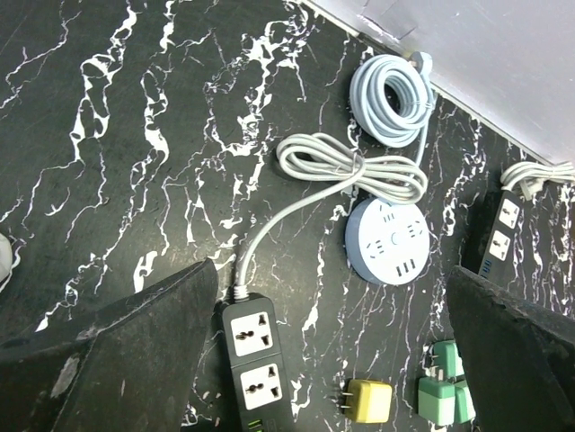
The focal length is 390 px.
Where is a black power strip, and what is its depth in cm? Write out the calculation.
Pixel: (244, 317)
Edge pixels: (230, 369), (282, 360)
Size in the image = sqrt((282 - 230)^2 + (369 - 360)^2) = 53 px
Actual size ≈ 5.0 cm
Depth = focal length * actual size / size in the image = 390 * 5.0 / 53 = 36.8 cm
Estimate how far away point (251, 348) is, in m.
0.361
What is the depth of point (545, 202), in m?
0.687
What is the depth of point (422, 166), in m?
0.540
